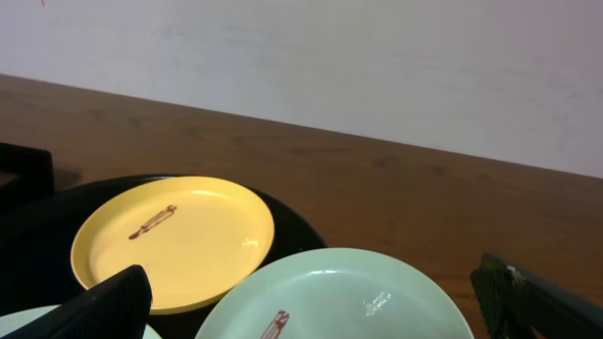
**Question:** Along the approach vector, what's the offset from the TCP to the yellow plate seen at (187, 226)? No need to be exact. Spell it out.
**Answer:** Twenty-two centimetres.

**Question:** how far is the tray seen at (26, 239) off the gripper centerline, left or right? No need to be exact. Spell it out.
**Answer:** Twenty-seven centimetres left.

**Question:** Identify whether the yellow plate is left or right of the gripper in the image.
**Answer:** Left.

